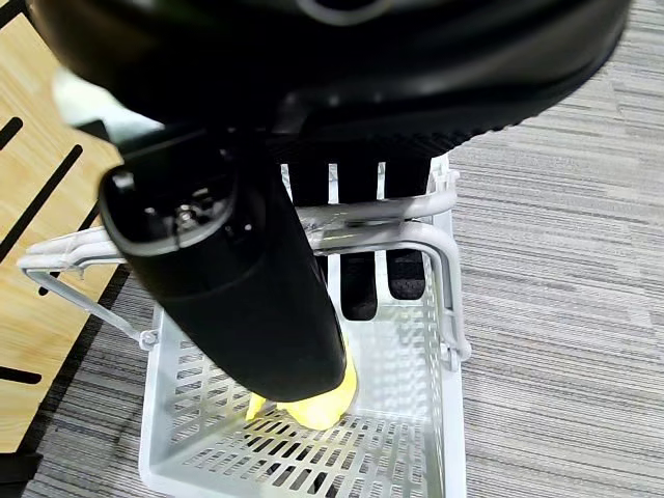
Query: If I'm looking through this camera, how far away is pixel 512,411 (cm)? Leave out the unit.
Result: 56.5
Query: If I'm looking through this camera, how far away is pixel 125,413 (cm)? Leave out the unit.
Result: 59.8
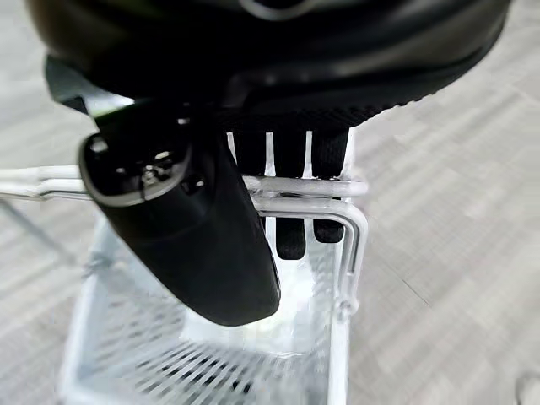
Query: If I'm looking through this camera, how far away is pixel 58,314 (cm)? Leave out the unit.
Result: 60.7
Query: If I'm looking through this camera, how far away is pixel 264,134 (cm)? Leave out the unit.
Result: 10.2
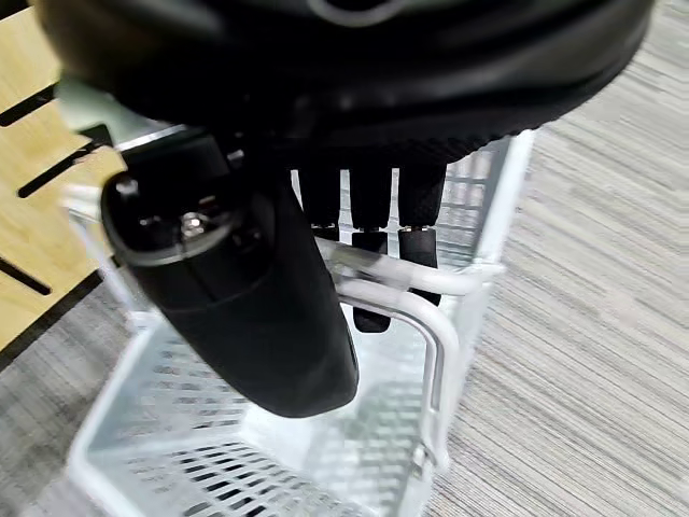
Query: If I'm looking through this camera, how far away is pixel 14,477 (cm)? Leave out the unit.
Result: 51.7
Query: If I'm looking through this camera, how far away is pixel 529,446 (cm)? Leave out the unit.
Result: 58.8
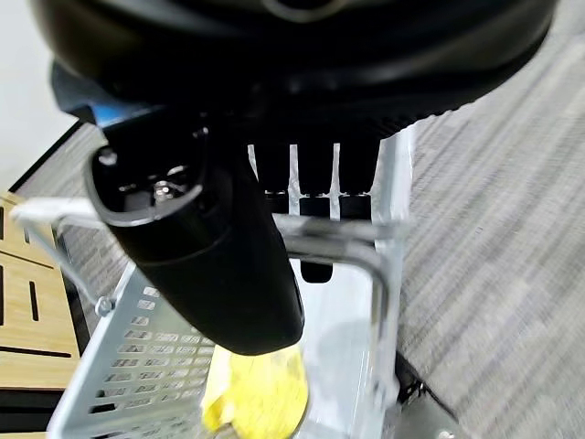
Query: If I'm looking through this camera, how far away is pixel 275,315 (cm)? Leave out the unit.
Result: 8.1
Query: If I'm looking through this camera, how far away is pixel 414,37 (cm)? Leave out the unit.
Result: 4.6
